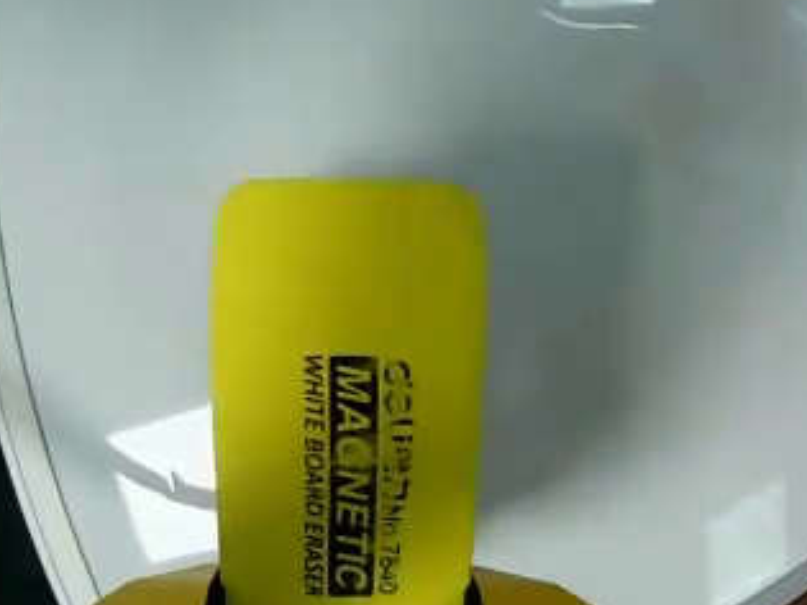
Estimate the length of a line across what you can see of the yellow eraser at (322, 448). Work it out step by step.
Physical size ≈ 4.3 cm
Edges: (216, 448), (477, 448)
Apparent size = 477 - 216 = 261 px
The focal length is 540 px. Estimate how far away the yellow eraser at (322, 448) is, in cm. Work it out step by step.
Distance from the camera = focal length × physical size / apparent size = 540 × 4.3 / 261 = 8.9 cm
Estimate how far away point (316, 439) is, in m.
0.085
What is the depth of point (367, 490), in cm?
8.5
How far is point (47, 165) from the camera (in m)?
0.145
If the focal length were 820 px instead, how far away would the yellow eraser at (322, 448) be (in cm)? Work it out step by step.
Distance from the camera = focal length × physical size / apparent size = 820 × 4.3 / 261 = 13.5 cm
